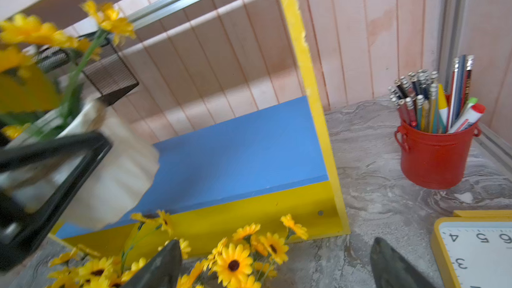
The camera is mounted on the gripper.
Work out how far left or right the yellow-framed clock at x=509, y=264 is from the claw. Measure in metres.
0.26 right
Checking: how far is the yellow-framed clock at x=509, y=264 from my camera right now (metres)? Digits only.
0.24
